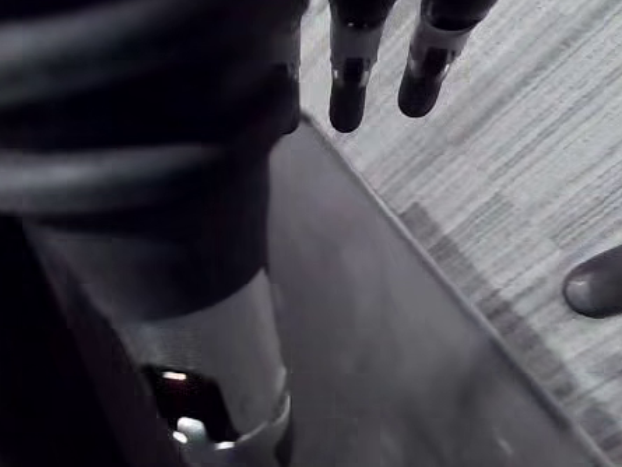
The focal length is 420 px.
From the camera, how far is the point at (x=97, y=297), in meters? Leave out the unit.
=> 0.064
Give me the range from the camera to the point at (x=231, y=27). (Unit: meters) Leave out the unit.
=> 0.050
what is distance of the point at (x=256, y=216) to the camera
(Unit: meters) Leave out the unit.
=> 0.068
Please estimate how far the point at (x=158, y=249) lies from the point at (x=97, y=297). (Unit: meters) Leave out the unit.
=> 0.015
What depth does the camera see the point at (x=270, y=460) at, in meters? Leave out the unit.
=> 0.090
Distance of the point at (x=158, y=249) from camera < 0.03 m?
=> nope
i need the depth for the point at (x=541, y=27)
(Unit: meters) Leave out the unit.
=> 0.588
